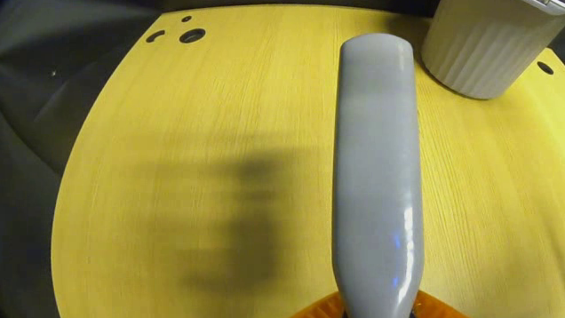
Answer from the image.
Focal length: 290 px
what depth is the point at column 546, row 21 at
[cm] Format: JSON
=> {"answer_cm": 18}
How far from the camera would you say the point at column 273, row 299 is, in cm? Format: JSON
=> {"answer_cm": 24}
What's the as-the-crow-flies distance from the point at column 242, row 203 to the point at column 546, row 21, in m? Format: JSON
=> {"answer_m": 0.42}
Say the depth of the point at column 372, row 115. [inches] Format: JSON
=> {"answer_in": 4}
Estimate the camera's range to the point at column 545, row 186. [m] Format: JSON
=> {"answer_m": 0.26}
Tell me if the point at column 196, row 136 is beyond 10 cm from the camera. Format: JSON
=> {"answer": true}
